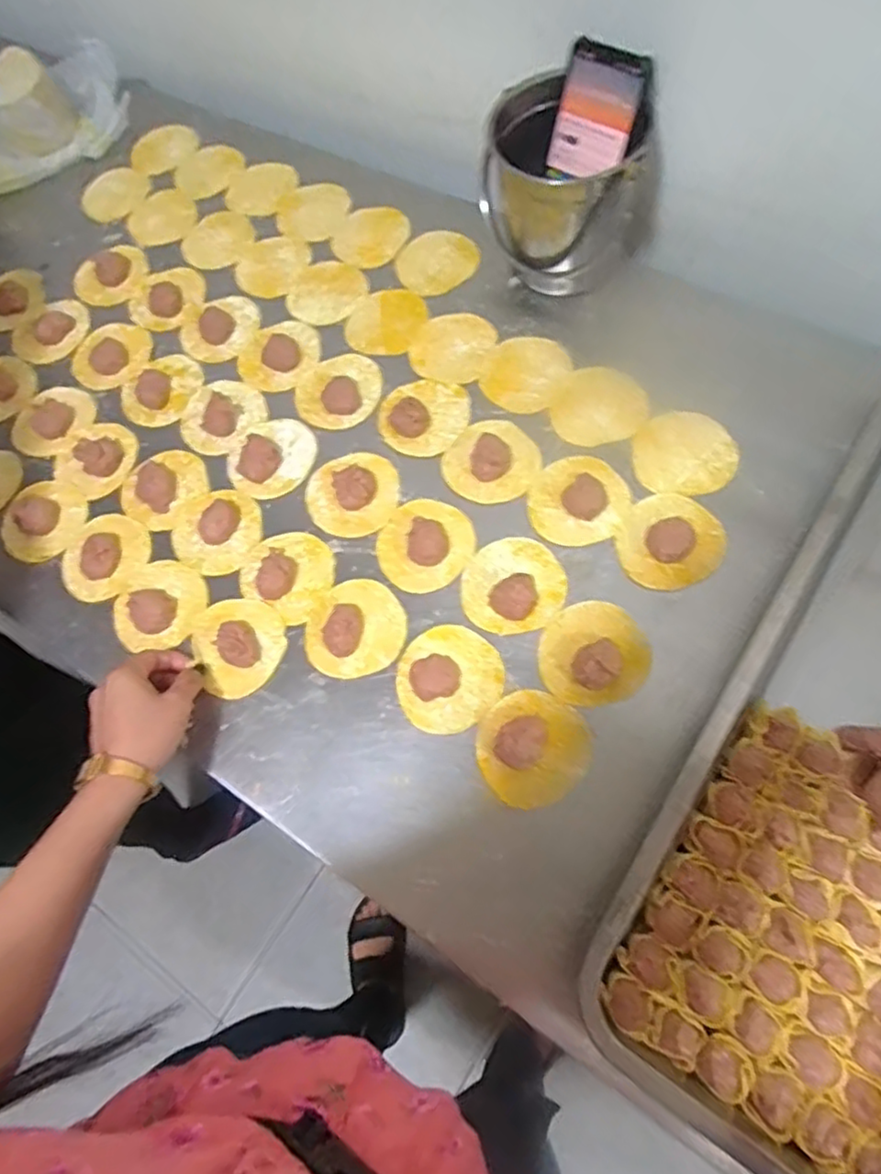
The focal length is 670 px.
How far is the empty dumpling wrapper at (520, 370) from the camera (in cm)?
60.5
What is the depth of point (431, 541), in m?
0.55
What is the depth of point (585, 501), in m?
0.55
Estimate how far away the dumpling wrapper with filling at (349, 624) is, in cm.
53.9
